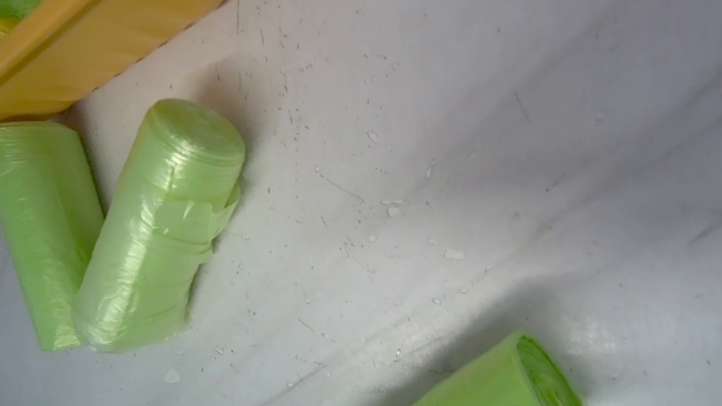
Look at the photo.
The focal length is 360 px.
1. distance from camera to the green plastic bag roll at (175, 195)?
It's 17.3 centimetres away.
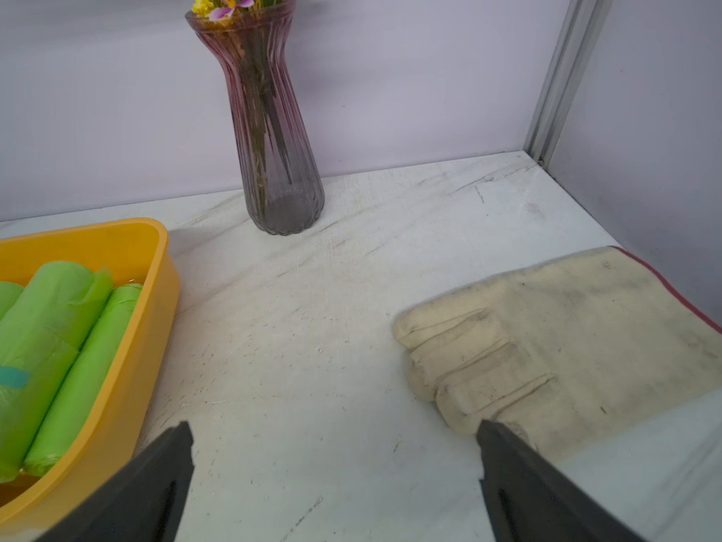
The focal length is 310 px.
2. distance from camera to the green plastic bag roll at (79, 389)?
It's 20.5 centimetres away.
